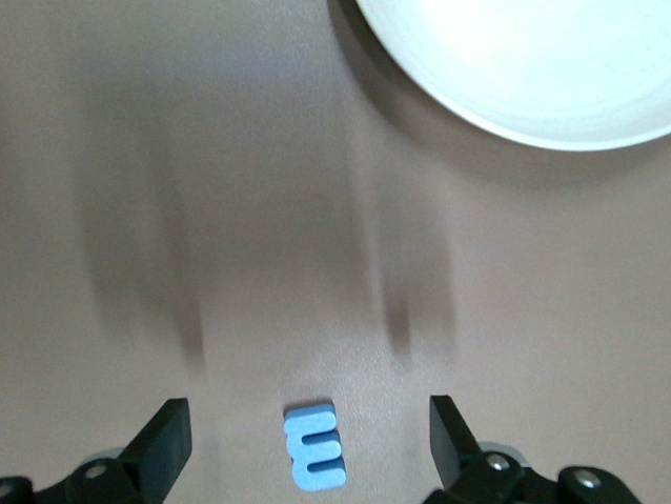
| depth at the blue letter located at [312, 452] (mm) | 181 |
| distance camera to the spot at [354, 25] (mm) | 174 |
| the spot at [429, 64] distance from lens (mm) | 162 |
